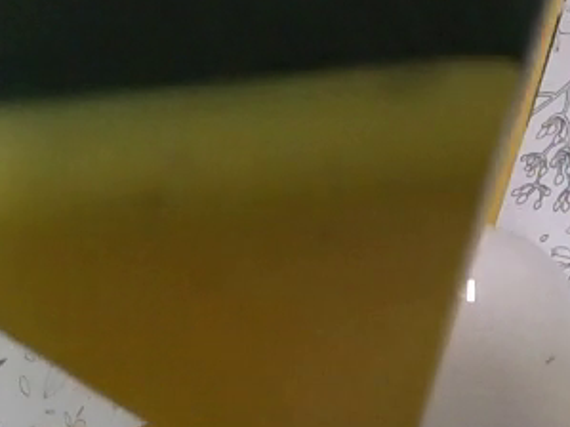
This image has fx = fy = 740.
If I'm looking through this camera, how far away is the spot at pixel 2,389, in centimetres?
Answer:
39.5 cm.
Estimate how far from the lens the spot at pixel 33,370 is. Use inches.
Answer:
15.2 in.
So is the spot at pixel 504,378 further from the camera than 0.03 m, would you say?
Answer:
Yes.
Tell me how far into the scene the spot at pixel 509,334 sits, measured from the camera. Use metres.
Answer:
0.070 m.
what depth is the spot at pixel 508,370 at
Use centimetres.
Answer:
6.9 cm.
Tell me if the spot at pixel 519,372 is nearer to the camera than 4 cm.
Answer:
No.
